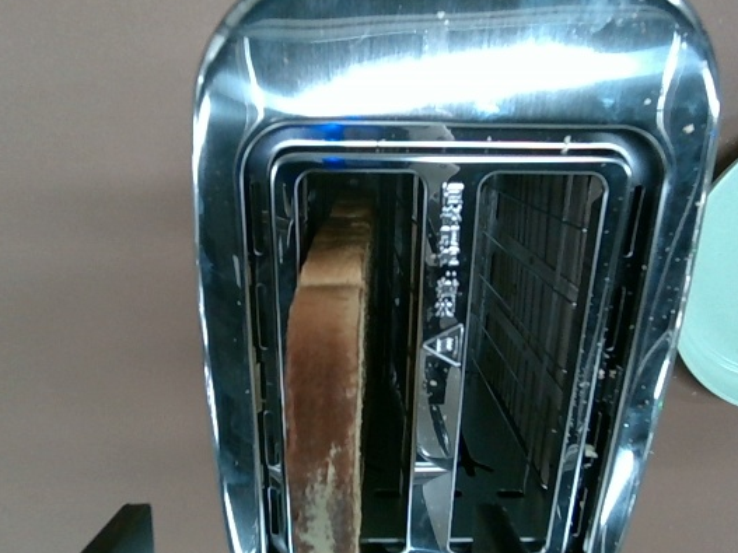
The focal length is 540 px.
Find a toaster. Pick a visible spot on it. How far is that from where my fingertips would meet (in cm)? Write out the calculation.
Where the fingertips would meet: pixel (315, 514), depth ≈ 16.4 cm
Toaster: pixel (520, 115), depth ≈ 14.5 cm
Ahead = object depth − fingertip depth = 14.5 − 16.4 = -1.9 cm
Right of the fingertips ≈ 5.6 cm
Down from the fingertips ≈ -11.4 cm
Straight-line distance = √(ahead² + right² + down²) = √((-1.9)² + 5.6² + (-11.4)²) = 12.8 cm
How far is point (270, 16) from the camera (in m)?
0.139
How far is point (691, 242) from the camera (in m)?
0.160
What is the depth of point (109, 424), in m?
0.390
